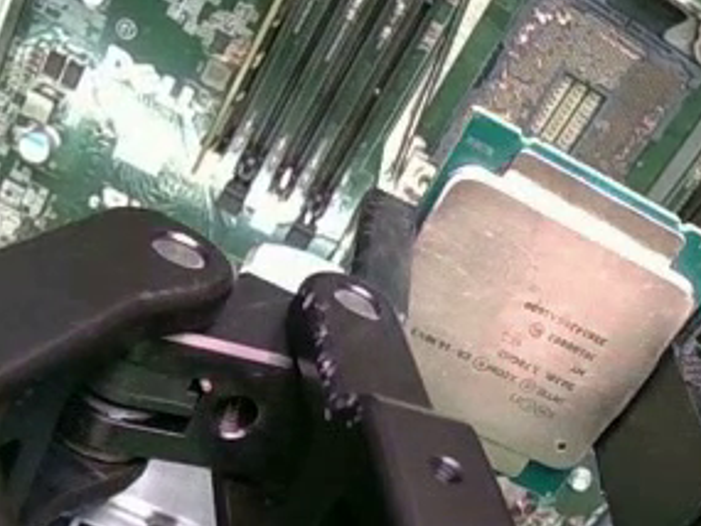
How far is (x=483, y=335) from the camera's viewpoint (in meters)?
0.14

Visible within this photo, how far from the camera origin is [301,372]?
0.10m

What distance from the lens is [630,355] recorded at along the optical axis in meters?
0.14

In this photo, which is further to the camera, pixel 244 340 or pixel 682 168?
pixel 682 168

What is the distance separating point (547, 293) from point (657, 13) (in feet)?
0.46

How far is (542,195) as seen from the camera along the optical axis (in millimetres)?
138

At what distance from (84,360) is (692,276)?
0.09 m

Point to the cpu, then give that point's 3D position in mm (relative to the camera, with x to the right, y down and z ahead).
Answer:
(549, 306), at (29, 6, 142)

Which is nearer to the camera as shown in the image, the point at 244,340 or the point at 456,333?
the point at 244,340

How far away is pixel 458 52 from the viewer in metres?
0.26

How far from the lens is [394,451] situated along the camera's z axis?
8.4 cm

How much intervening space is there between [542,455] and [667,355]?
2.7 cm

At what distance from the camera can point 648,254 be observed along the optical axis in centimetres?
14.0

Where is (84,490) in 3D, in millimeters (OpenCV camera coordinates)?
(-27, 24, 102)

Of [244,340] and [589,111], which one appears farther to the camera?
[589,111]

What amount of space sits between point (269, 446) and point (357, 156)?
0.575ft

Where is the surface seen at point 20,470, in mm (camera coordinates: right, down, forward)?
(-31, 20, 94)

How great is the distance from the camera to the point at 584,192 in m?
0.14
